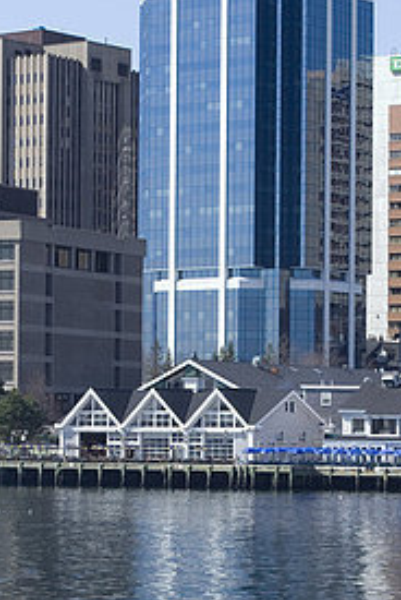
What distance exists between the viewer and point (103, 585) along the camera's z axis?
2978 inches

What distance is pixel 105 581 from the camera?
255 ft

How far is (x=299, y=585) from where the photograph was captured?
250ft

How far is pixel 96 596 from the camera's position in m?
71.0

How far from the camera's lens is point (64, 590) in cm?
7348
